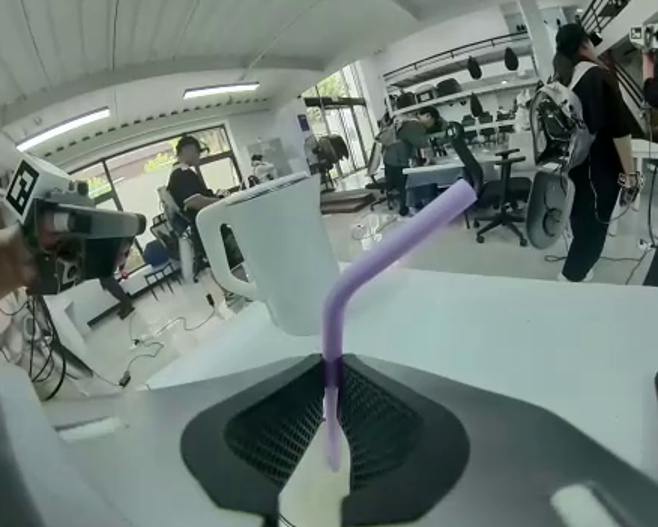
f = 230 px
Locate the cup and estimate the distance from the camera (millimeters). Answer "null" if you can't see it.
(290, 261), 323 mm
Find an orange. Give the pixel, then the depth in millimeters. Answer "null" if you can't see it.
null
